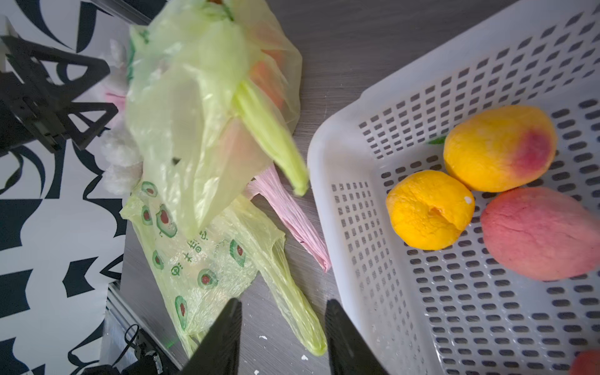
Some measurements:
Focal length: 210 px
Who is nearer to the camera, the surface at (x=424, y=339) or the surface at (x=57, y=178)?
surface at (x=424, y=339)
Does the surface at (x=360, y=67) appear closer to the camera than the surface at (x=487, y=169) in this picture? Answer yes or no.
No
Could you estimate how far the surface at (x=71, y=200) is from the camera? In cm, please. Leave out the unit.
55.1
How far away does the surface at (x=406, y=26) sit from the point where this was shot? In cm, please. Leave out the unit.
24.6
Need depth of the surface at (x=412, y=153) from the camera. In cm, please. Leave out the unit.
23.3
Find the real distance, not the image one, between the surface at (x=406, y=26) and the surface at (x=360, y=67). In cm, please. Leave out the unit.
6.0
